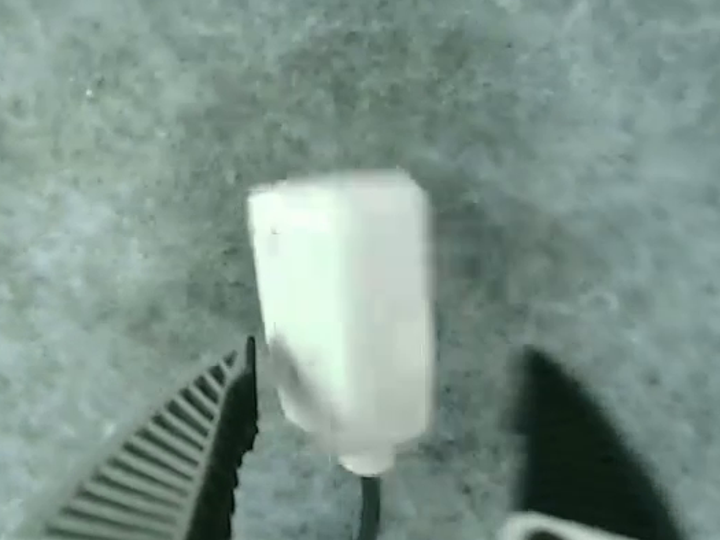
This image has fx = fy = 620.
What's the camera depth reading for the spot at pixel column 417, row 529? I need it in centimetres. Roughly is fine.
13
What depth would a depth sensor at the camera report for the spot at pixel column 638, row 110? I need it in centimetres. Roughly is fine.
12
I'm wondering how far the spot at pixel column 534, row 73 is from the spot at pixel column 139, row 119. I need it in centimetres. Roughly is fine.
7
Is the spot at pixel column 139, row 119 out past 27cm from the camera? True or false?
False.
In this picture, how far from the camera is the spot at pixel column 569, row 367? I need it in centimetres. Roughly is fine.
13
